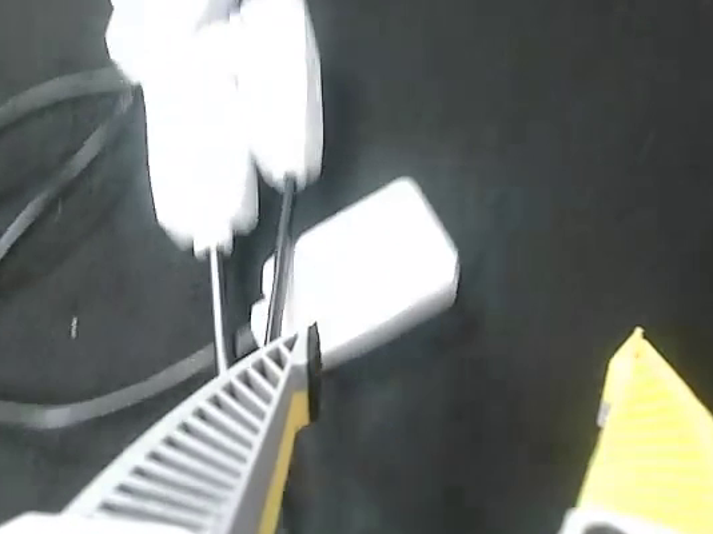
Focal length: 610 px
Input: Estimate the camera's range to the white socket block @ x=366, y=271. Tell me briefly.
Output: 165 mm, roughly.
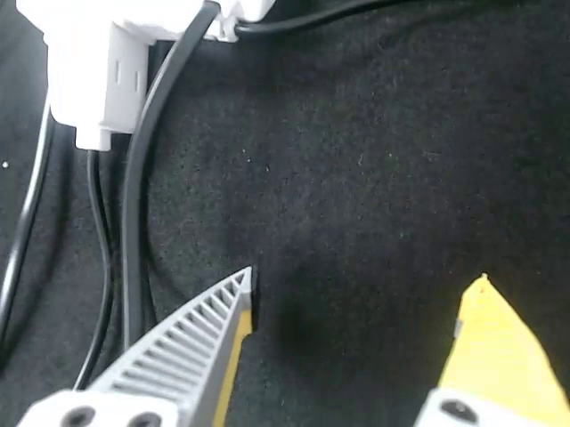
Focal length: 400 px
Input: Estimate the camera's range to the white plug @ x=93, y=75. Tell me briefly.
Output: 126 mm, roughly.
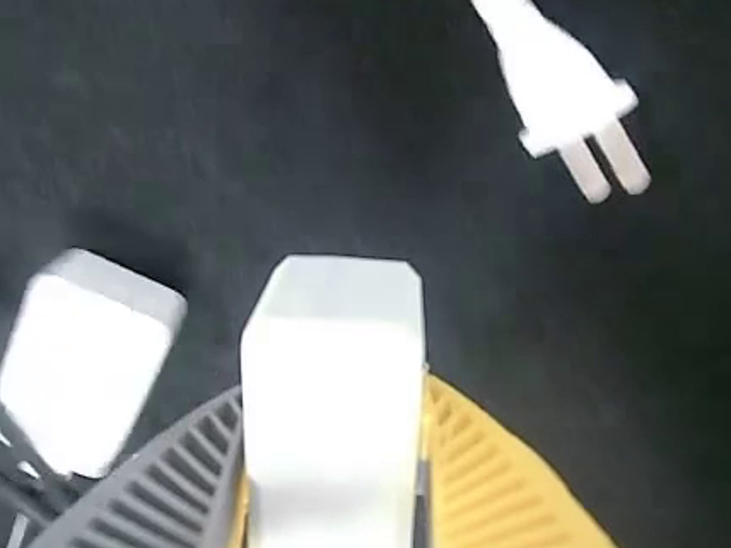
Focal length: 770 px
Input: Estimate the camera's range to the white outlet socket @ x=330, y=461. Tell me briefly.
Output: 110 mm, roughly.
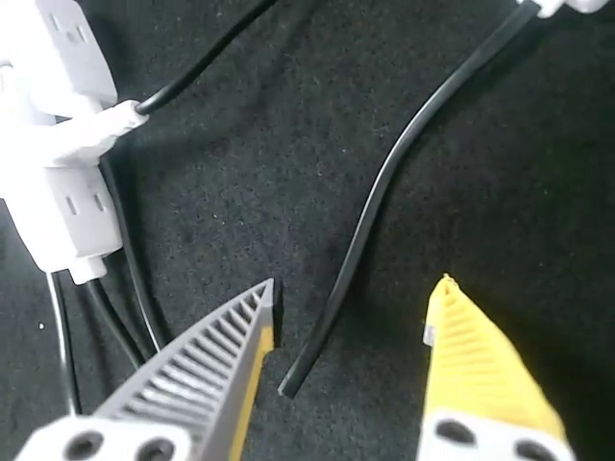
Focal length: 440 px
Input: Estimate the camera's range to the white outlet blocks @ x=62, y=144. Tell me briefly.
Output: 147 mm, roughly.
